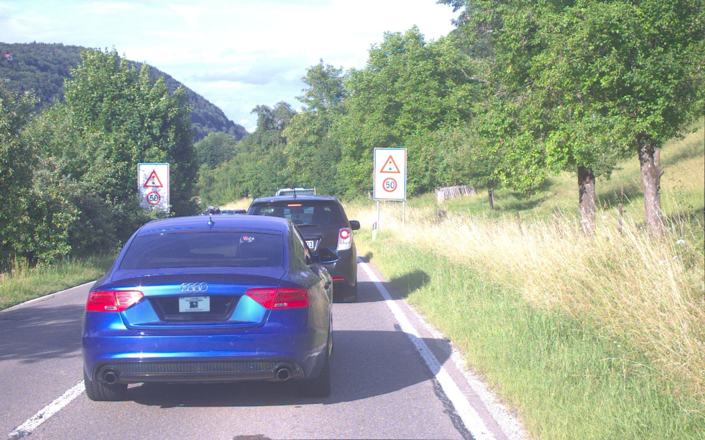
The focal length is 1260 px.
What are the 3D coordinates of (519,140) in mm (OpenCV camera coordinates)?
(3566, -1582, 26500)

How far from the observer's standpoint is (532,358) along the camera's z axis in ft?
35.9

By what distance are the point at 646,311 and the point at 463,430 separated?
4.06m

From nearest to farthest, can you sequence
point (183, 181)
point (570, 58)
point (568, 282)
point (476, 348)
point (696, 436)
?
point (696, 436) < point (476, 348) < point (568, 282) < point (570, 58) < point (183, 181)

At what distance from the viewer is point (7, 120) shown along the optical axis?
2581 centimetres

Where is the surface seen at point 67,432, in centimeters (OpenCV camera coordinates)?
(-189, 144, 841)

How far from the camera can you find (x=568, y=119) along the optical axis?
2670 centimetres

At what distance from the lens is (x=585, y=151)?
85.5 ft

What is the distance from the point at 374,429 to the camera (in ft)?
27.2

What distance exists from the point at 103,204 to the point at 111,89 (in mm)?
11174

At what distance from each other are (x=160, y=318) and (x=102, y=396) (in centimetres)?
96

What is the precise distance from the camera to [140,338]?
8.58 metres

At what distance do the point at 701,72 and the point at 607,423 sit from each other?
13885mm

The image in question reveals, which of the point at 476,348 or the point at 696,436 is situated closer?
the point at 696,436

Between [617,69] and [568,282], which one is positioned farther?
[617,69]

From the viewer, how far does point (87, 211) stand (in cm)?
3826

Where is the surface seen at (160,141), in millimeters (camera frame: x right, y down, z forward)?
(-8476, -3288, 56134)

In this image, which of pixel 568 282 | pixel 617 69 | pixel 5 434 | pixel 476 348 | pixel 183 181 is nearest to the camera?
pixel 5 434

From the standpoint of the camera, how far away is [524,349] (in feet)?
37.2

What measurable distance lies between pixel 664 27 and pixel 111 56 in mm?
39374

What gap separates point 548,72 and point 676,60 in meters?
2.56

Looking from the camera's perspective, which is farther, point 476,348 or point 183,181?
point 183,181

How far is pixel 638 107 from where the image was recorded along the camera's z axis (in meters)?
21.8
